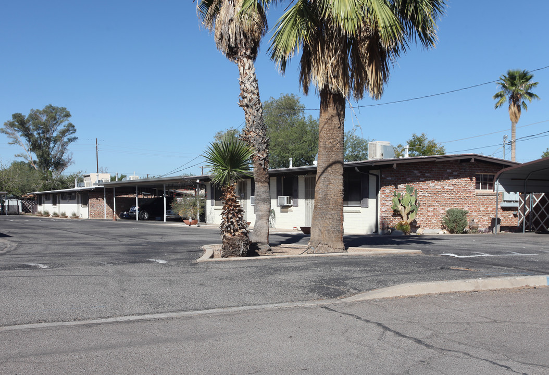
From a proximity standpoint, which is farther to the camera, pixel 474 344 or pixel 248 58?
pixel 248 58

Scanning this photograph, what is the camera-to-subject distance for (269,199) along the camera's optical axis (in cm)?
1244

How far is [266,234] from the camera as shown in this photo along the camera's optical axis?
12336 millimetres

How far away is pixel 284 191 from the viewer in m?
25.0

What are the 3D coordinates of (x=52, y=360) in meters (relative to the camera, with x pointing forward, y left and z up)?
(4.45, 2.14, -1.67)

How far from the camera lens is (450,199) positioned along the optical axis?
2184cm

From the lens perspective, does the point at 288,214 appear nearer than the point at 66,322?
No

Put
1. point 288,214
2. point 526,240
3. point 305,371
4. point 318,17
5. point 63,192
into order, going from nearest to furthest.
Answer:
1. point 305,371
2. point 318,17
3. point 526,240
4. point 288,214
5. point 63,192

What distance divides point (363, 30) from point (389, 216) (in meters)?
10.6

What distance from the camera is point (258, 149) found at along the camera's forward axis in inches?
477

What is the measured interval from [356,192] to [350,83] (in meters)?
9.99

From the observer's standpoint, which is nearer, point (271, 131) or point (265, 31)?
point (265, 31)

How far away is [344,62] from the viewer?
11.7 m

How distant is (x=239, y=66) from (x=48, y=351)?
9.19m

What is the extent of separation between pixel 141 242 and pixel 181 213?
13.1 metres

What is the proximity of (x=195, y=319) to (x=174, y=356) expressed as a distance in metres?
1.47

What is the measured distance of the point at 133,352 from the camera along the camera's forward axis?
4.74 m

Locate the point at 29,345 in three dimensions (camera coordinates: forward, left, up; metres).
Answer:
(4.88, 2.58, -1.67)

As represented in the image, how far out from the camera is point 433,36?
39.1ft

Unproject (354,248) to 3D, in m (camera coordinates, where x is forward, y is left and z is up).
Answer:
(13.28, -2.30, -1.76)

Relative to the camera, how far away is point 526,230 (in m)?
23.6

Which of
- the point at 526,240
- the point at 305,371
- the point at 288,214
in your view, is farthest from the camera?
the point at 288,214

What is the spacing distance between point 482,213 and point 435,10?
1372 centimetres
